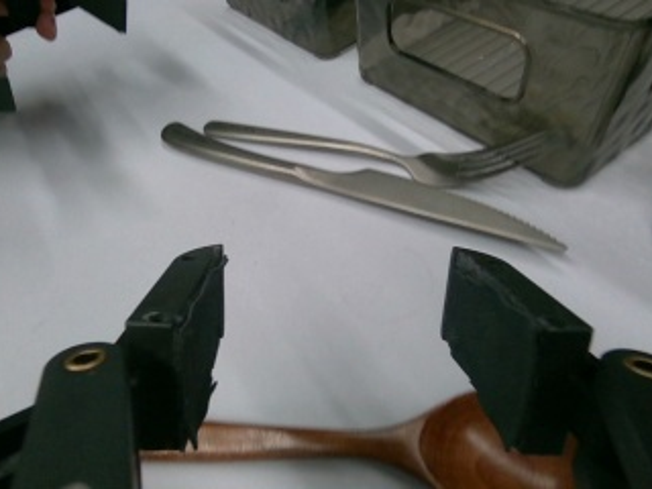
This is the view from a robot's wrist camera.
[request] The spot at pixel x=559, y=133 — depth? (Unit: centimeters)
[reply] 19.3 centimeters.
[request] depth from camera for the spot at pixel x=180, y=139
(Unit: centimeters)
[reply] 26.8 centimeters.
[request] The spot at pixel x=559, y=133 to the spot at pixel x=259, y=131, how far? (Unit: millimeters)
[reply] 156 millimeters.
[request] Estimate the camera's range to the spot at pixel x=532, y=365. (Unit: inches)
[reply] 2.9 inches.
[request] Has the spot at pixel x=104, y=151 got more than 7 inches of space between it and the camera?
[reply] Yes.
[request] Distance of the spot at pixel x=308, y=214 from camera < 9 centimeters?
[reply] No.
